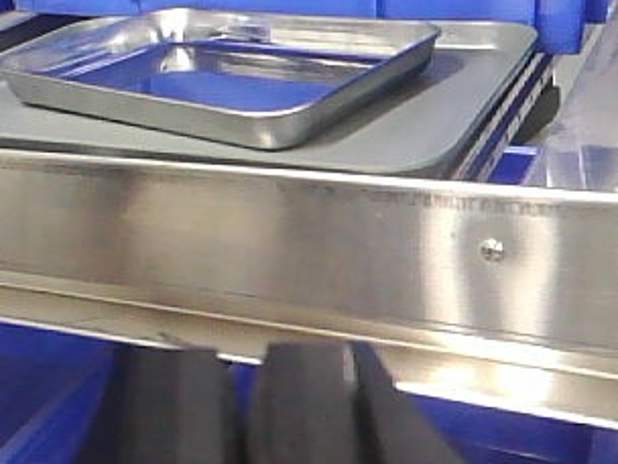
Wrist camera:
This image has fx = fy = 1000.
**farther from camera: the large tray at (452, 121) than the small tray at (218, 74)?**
Nope.

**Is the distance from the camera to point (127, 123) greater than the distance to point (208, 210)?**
Yep.

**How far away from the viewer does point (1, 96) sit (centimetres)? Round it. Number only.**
63

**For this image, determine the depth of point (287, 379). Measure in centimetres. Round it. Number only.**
11

